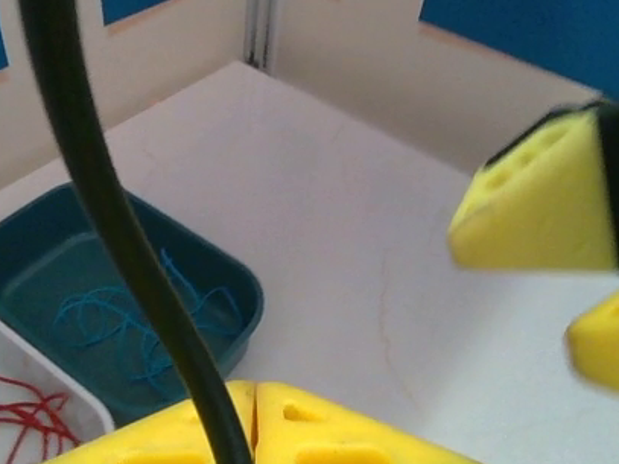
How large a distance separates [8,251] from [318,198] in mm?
331

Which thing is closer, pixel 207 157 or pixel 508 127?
pixel 207 157

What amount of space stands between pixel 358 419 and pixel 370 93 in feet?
2.626

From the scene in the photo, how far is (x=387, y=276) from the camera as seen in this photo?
2.021ft

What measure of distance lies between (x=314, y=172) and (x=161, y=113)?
0.218m

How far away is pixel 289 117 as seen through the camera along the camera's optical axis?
78.3cm

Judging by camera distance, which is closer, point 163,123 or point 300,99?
point 163,123

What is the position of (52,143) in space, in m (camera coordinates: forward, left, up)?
(0.674, 0.303, 0.104)

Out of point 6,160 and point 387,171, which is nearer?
point 6,160

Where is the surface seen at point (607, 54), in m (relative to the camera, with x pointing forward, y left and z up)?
(0.648, -0.312, 0.188)

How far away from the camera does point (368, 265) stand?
622 mm

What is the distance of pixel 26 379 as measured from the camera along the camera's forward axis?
1.499 ft

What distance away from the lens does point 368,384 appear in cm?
52.8

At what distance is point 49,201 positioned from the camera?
0.542 metres

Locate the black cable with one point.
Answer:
(70, 101)

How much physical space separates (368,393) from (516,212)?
1.137 feet

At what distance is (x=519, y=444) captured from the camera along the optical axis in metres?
0.511

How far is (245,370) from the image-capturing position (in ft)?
1.703
